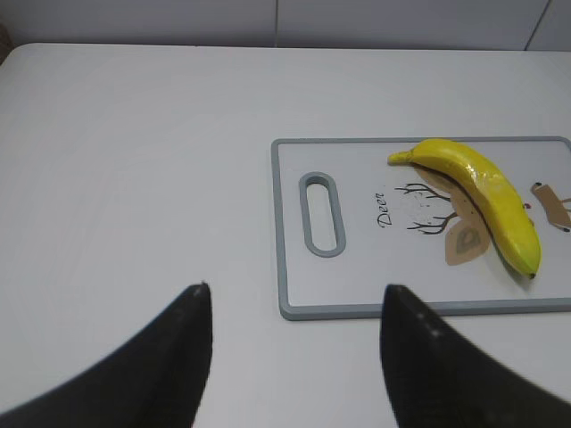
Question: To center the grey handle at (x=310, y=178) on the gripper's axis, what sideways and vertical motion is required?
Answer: 2.0 cm to the right and 7.3 cm down

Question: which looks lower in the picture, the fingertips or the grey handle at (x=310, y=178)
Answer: the fingertips

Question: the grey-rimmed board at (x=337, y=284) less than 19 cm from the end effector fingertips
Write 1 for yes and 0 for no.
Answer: 0

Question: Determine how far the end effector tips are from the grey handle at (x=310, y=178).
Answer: 36.9 cm

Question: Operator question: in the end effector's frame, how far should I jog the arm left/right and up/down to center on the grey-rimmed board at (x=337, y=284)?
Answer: 4.1 cm to the right and 13.7 cm down

